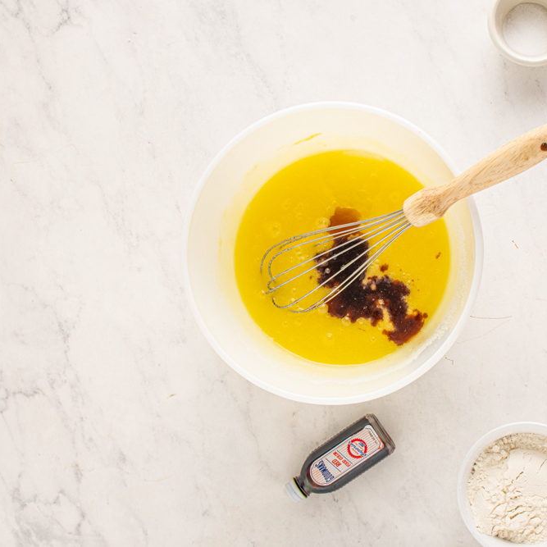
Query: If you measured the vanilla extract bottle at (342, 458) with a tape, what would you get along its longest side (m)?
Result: about 0.104 meters
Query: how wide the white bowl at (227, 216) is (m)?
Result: about 0.263 meters
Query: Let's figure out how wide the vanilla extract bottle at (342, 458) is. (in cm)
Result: about 4.1 centimeters
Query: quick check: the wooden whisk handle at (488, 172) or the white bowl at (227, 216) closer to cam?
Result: the wooden whisk handle
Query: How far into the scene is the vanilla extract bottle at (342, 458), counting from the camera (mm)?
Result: about 597 millimeters
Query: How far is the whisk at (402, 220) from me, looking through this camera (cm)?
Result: about 58.0 centimeters
